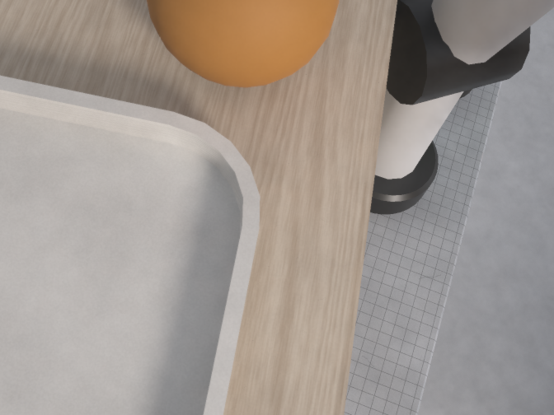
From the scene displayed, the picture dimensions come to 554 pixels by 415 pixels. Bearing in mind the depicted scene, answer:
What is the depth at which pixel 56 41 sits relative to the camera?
31.9cm

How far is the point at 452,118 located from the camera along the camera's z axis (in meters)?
0.67

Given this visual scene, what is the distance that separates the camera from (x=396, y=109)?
509 mm

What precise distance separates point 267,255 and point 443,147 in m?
0.41

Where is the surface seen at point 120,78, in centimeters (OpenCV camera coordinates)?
(-7.2, -6.0, 31.4)

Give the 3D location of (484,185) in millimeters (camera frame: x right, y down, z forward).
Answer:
(528, -56, 1714)

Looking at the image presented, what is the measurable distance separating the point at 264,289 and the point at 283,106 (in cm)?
9.1

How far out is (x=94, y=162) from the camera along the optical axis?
0.954ft

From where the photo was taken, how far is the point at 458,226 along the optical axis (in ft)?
2.04

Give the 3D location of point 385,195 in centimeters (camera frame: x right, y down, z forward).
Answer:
(9.4, -1.0, 58.5)

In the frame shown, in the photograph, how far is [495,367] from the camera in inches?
59.52

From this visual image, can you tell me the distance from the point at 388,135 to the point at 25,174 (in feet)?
1.06

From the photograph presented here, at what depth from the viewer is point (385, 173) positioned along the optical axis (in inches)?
23.01

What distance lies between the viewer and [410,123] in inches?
20.23

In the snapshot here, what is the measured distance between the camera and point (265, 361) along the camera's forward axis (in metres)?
0.27

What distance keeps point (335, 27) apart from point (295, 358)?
0.17 metres
